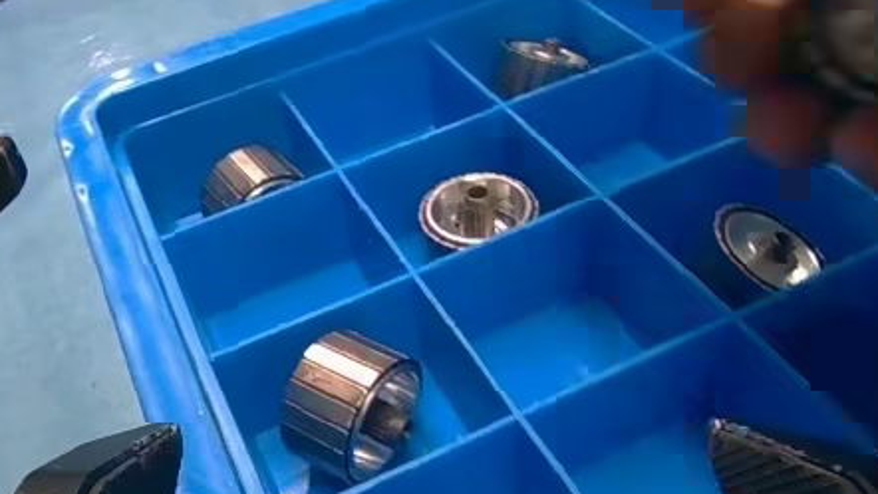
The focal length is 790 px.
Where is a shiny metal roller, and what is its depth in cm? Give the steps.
Position in the image: (350, 407)
Opposite edges: (319, 469), (380, 346)
Size in the image = sqrt((380 - 319)^2 + (469 - 346)^2) = 137 px
Real size: about 3.2 cm
Distance from the camera = focal length * real size / size in the image = 790 * 3.2 / 137 = 18.5 cm
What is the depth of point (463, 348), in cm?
18.7
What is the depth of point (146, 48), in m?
0.417
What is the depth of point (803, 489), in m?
0.083
